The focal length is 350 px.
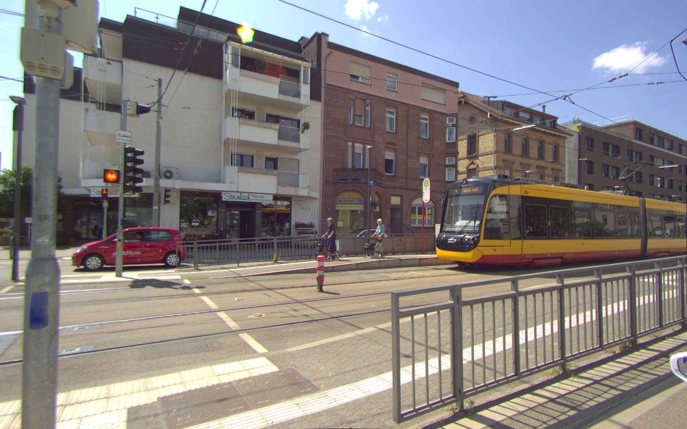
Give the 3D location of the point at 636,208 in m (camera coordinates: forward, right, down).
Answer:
(18.87, 15.56, -0.45)

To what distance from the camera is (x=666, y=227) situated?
21.3 metres

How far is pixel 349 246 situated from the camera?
1525cm

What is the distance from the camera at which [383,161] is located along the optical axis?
1241 inches

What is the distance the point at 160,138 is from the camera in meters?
20.1

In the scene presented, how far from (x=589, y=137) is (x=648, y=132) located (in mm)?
19996

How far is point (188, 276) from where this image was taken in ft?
32.6

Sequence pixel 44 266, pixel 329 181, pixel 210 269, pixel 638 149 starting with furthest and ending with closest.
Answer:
1. pixel 638 149
2. pixel 329 181
3. pixel 44 266
4. pixel 210 269

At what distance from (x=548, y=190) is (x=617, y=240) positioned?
637 centimetres

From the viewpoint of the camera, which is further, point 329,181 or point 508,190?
point 329,181

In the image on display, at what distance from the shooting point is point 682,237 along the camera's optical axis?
22109 millimetres

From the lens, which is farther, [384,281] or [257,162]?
[257,162]

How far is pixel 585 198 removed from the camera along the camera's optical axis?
52.1ft

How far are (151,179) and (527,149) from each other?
37.2 metres

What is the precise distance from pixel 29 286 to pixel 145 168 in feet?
41.0

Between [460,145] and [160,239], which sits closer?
[160,239]

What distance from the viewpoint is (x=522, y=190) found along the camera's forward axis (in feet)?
43.7

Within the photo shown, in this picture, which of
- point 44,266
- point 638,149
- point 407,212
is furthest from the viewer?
point 638,149

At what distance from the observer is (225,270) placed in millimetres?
10966

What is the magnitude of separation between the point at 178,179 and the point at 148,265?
7.52m

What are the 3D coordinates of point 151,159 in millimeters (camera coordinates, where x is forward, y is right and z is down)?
(19812, -10965, -3102)

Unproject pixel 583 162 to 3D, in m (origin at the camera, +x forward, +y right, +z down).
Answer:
(46.24, 31.12, -6.89)

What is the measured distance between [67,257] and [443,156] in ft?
91.1
